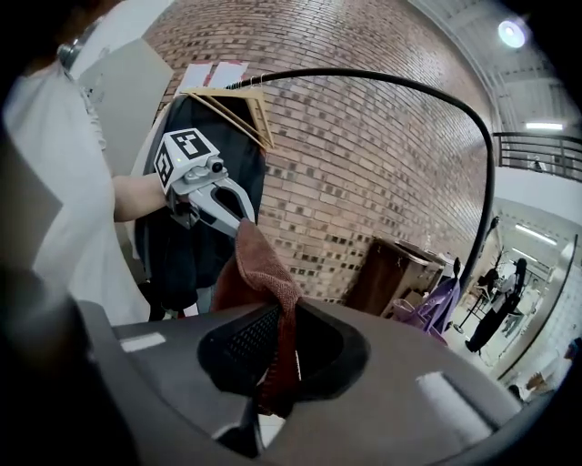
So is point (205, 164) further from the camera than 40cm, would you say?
No
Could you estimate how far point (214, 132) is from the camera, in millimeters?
Close to 319mm.
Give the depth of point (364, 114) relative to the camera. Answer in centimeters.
It's about 68.5cm away.
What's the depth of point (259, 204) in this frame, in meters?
The depth is 0.652m.
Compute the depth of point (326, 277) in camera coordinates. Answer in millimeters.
Point (326, 277) sits about 1020mm away.
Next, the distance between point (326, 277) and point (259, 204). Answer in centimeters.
Just about 75.0cm.
